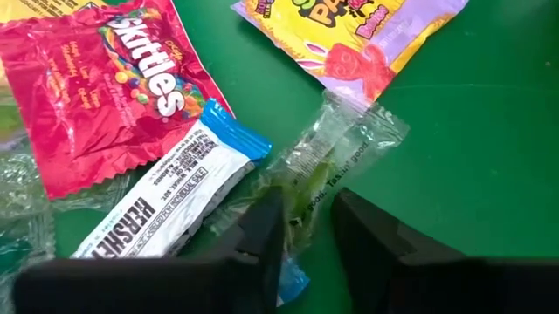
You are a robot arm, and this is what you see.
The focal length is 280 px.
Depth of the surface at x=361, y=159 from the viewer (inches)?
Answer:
Roughly 4.5 inches
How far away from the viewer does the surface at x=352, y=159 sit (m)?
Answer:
Roughly 0.114 meters
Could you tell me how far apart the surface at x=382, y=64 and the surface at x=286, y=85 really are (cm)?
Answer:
Roughly 4.3 centimeters
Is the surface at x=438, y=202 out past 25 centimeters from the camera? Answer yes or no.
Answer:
No
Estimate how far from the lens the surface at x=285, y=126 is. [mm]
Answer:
Roughly 121 millimeters
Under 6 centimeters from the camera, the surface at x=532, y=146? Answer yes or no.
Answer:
No
